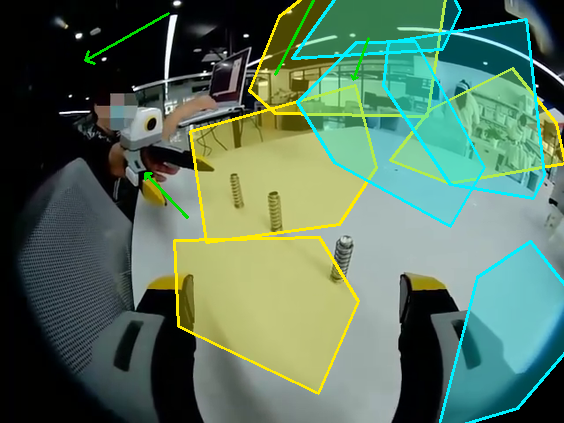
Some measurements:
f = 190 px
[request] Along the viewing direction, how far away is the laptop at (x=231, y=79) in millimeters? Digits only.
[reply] 667
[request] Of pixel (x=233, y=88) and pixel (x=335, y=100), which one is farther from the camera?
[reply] pixel (x=335, y=100)
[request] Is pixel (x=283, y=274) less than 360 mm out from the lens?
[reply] yes
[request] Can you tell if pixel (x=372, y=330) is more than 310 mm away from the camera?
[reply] no
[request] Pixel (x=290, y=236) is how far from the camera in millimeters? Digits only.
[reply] 268
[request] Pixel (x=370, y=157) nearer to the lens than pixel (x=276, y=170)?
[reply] no
